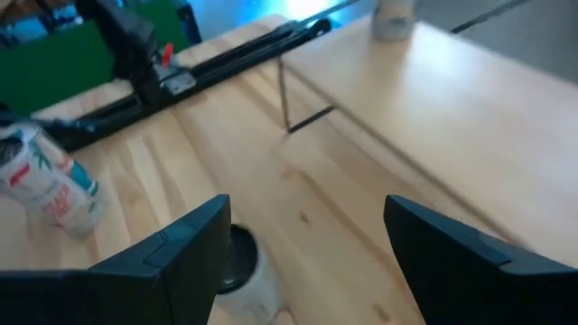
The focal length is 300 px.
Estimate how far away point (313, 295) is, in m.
0.340
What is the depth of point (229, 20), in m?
2.521
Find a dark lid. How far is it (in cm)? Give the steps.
Location: (244, 252)
Endpoints: (234, 290), (247, 231)
Size in pixels = sqrt((247 - 234)**2 + (290 - 231)**2) = 60 px
Physical size ~ 4.4 cm
Distance = focal length * physical size / size in pixels = 300 * 4.4 / 60 = 22.0 cm
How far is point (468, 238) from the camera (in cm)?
7.1
